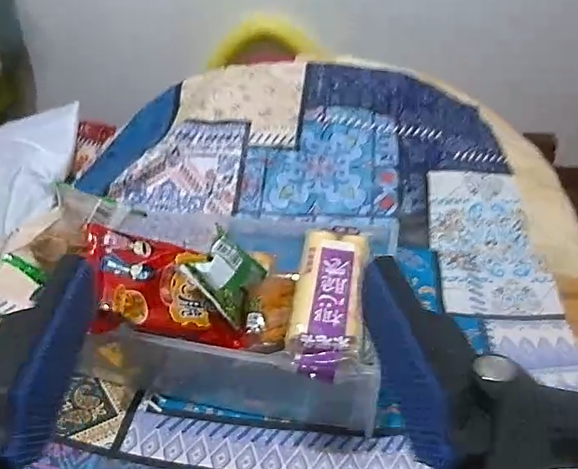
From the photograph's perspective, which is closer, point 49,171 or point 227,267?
point 227,267

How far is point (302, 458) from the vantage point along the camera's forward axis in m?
0.334

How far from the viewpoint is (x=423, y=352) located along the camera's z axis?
0.288ft

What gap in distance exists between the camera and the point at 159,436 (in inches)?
13.89

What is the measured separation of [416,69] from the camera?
1438 millimetres

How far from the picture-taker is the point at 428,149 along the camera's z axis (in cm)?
64.0

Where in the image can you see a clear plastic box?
[264, 383]

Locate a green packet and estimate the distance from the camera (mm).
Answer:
[231, 270], 355 mm

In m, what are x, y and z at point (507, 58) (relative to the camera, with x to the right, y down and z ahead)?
(0.654, -0.485, 1.359)

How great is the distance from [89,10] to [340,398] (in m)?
1.589

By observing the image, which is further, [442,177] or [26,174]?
[26,174]

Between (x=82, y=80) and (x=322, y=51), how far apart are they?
2.814ft

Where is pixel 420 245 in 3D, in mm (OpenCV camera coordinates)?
(145, 15, 563)

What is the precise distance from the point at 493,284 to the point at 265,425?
0.245 metres

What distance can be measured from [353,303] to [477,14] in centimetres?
128.1

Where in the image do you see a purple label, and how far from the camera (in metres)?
[328, 297], 0.315 metres

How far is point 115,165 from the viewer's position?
70.7 centimetres

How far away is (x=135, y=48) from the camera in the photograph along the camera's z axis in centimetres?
155.2

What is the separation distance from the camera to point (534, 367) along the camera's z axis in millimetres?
362

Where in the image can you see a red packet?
[149, 283]

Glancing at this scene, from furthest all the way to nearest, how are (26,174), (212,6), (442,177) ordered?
(212,6) > (26,174) > (442,177)
